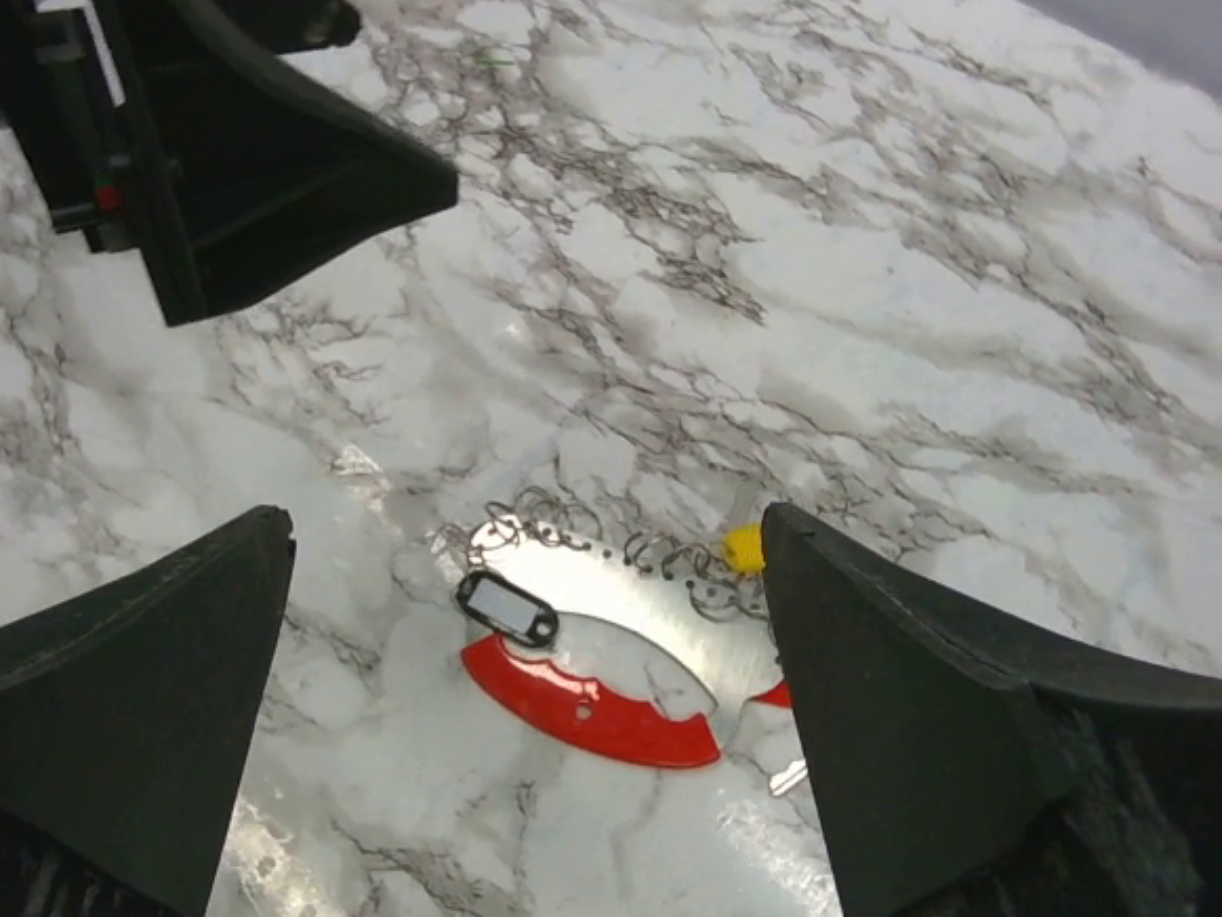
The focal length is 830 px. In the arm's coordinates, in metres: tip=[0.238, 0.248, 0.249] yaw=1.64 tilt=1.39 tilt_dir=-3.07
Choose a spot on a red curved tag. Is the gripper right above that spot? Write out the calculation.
Red curved tag: at (571, 707)
Going straight down, the gripper lands at: (558, 735)
Error right in the image ≈ 0.006 m
Error up in the image ≈ 0.012 m
Image right, in the arm's axes = (cos(yaw), sin(yaw)) = (cos(1.64), sin(1.64)) = (-0.069, 0.998)
Image up, in the arm's axes = (-sin(yaw), cos(yaw)) = (-0.998, -0.069)
Move = error right × image right + error up × image up = 0.006 × (-0.069, 0.998) + 0.012 × (-0.998, -0.069) = (-0.012, 0.005) m
New position = tip + move = (0.238, 0.248) + (-0.012, 0.005) = (0.226, 0.253) m
Length of the move = √((-0.012)² + 0.005²) = 0.013 m
Lined up (within 0.02 m)? 0.013 < 0.02, so yes
